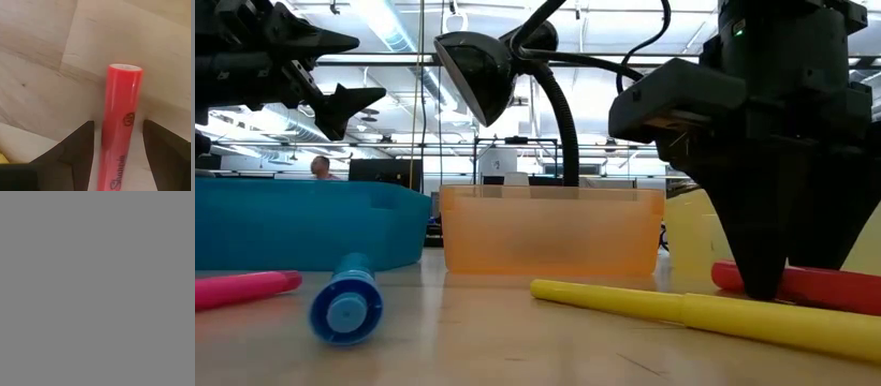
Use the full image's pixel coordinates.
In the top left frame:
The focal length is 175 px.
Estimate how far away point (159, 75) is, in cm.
10.0
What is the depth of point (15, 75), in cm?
10.3
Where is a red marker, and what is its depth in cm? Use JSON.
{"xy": [122, 102], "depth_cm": 8.8}
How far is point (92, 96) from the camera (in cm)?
10.6
